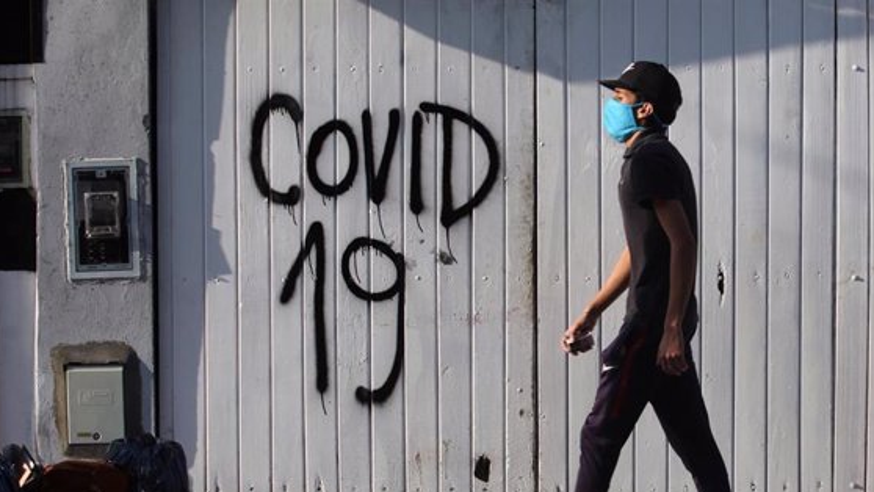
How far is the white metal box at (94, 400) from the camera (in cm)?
754.7
